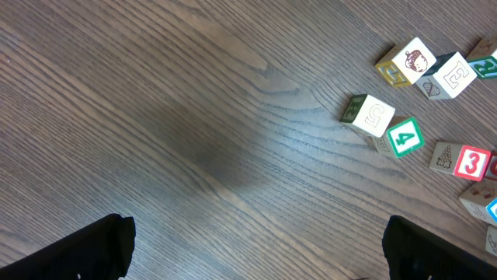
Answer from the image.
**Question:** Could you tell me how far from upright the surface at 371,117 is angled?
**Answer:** approx. 88 deg

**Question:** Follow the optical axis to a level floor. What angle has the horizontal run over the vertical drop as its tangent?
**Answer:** approx. 7 deg

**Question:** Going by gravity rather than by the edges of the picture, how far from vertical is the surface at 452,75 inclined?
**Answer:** approx. 89 deg

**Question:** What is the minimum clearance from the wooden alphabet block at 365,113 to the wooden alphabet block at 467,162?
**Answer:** approx. 74 mm

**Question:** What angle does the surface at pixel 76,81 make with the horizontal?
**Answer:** approx. 0 deg

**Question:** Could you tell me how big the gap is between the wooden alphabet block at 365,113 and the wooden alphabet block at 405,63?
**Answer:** approx. 24 mm

